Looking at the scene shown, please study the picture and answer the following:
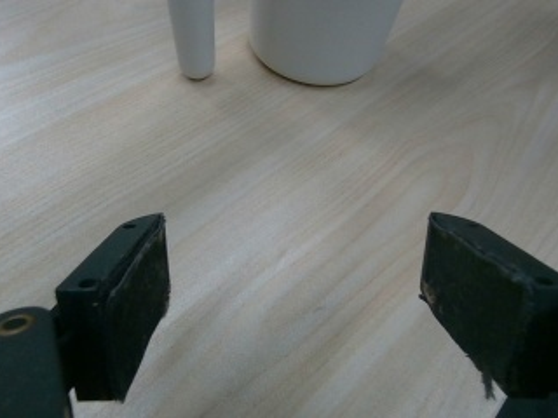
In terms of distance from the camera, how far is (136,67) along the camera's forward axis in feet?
0.610

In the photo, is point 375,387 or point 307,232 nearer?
point 375,387

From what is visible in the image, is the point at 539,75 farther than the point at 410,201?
Yes

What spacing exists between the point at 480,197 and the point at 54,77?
0.202 meters

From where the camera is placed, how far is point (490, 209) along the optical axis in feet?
0.531

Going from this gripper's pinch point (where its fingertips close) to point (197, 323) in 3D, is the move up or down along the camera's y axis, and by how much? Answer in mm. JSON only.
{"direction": "down", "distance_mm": 30}

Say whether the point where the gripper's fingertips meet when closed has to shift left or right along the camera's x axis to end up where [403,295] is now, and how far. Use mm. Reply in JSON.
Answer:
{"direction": "right", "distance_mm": 38}

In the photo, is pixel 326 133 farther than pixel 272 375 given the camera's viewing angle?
Yes

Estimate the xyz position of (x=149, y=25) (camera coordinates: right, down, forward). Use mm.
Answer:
(-72, -102, 206)

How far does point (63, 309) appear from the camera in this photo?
2.57 inches

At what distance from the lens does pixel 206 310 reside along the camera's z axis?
4.89 inches

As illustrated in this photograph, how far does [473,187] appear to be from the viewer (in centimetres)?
16.8

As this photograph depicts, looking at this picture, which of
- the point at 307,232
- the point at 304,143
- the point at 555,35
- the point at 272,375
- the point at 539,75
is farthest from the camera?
the point at 555,35

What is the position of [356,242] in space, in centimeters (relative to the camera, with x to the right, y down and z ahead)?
(2.9, 1.3, 14.5)

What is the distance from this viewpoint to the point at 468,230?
0.079 meters

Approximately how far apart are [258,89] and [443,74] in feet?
0.343

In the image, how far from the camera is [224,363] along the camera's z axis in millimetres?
116

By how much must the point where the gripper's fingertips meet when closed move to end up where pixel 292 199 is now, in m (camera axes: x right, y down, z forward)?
(-0.001, -0.011, 0.039)

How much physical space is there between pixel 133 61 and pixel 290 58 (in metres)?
0.079

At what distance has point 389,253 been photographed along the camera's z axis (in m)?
0.144

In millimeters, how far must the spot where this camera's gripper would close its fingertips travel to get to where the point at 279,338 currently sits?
36

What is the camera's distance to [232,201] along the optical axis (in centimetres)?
14.9

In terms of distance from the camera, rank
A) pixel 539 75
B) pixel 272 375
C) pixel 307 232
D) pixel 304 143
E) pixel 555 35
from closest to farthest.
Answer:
pixel 272 375, pixel 307 232, pixel 304 143, pixel 539 75, pixel 555 35

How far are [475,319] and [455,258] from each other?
0.040 feet

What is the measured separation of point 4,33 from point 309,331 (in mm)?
210

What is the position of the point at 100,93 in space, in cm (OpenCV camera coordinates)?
(-8.4, -5.4, 17.4)

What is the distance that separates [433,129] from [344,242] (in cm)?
8.2
